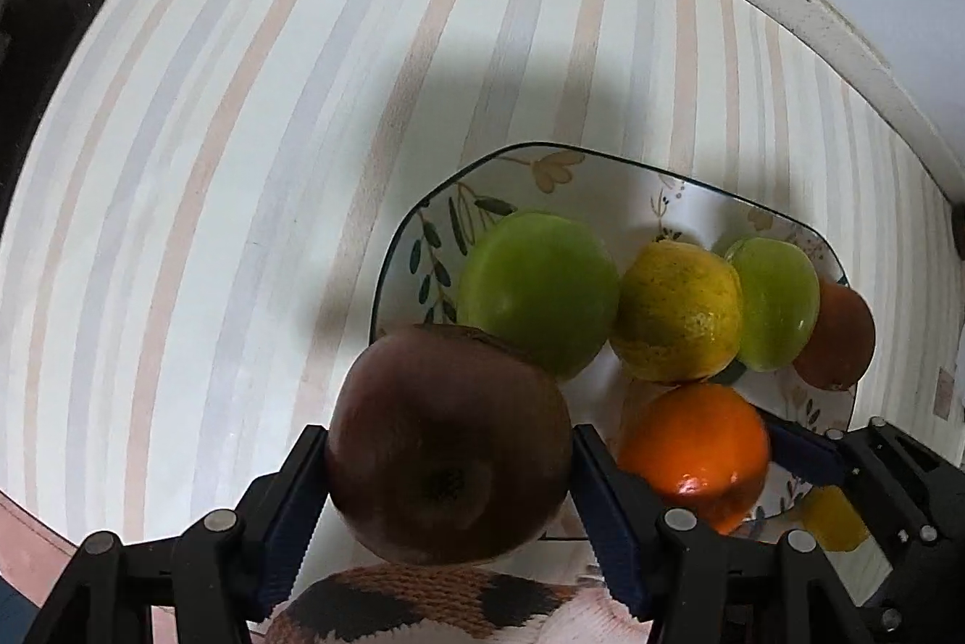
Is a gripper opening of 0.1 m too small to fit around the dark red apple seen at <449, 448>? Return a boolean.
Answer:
false
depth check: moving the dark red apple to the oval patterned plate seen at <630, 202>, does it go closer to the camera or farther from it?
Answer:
farther
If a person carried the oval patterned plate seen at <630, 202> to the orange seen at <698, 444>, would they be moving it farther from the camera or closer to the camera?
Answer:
closer
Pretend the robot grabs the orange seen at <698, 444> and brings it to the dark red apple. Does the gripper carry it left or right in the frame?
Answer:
left
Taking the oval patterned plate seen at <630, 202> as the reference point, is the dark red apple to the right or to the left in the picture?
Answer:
left
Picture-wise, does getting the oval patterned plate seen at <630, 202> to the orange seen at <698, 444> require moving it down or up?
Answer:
down
